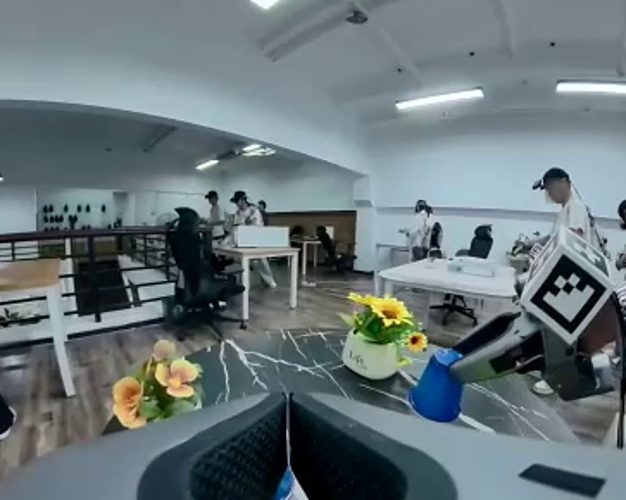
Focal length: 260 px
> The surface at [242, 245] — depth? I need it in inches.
about 119.9 in
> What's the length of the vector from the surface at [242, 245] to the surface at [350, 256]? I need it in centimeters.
about 307.8 cm
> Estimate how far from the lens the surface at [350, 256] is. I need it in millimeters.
about 5630 mm
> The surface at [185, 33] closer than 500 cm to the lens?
yep
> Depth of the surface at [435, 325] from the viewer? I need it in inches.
about 113.2 in
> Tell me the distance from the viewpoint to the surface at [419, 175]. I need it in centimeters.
about 487.7 cm
